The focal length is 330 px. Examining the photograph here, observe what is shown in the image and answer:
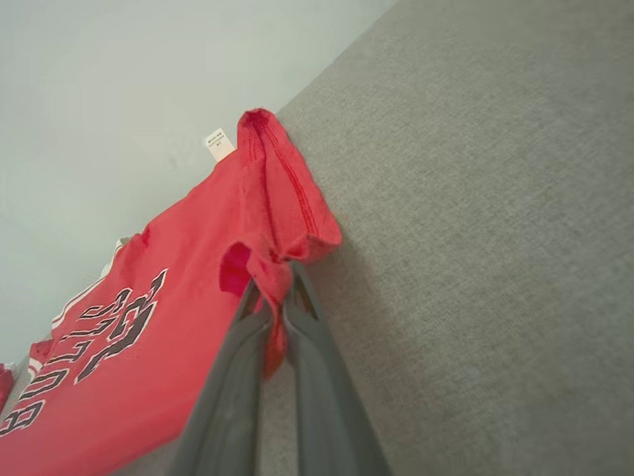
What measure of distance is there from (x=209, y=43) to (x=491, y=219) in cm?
42.5

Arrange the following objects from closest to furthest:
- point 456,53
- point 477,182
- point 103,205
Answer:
point 477,182 → point 456,53 → point 103,205

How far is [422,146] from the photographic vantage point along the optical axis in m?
0.189

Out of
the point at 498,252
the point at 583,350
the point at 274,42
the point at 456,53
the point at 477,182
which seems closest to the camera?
the point at 583,350

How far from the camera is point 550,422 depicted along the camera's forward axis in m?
0.105

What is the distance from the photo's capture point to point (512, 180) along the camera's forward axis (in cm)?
15.0

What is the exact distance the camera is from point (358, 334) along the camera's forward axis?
0.500ft

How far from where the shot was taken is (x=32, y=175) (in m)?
0.450

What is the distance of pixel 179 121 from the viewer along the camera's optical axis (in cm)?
46.4

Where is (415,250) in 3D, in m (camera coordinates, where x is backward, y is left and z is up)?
(-0.158, -0.046, -0.006)

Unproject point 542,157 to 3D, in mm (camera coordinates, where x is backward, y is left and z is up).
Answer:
(-148, -98, 35)

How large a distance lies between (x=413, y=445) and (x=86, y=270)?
66.0cm

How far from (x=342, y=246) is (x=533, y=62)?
0.464 ft

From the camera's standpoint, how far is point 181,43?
15.91 inches

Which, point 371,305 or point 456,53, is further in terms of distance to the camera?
point 456,53

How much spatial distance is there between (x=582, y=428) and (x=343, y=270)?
0.351ft

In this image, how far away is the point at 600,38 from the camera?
0.163 m

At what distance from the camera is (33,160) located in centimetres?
43.7

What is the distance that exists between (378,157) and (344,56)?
0.597 feet

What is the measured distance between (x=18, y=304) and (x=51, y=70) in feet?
1.579

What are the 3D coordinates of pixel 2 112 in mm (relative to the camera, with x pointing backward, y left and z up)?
(-390, 424, 171)

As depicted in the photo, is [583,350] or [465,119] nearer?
[583,350]
